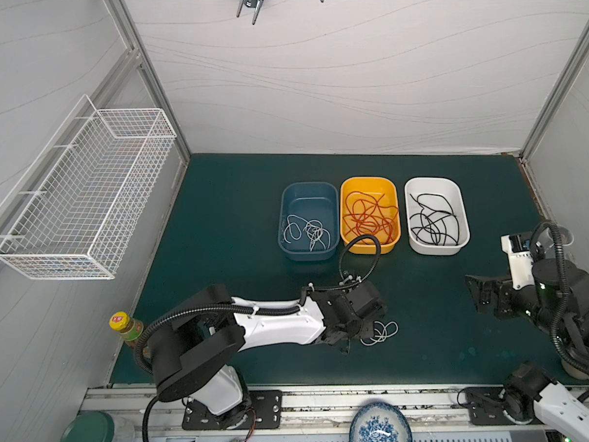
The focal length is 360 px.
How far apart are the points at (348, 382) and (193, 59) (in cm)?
90.9
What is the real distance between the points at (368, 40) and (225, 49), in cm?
38.6
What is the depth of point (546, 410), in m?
0.620
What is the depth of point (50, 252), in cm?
63.4
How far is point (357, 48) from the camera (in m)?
0.946
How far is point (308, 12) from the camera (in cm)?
89.0
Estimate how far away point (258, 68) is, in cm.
101.5
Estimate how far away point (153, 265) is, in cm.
97.1
